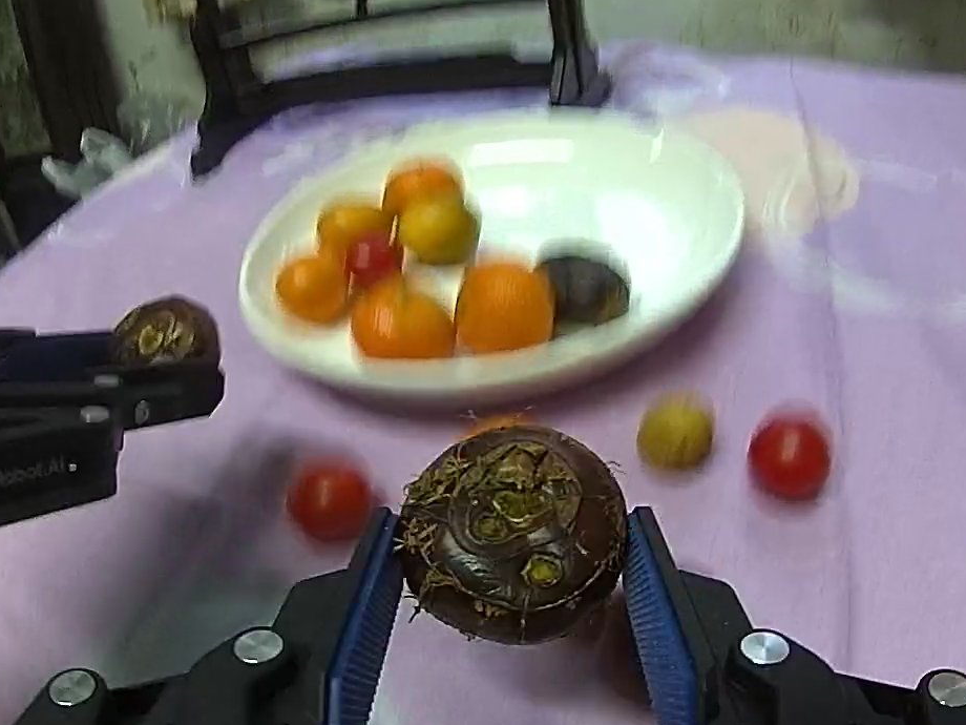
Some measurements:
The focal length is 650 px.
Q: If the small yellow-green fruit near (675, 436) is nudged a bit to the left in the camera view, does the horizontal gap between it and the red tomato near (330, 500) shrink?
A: yes
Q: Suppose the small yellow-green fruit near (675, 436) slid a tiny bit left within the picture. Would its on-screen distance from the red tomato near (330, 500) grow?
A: no
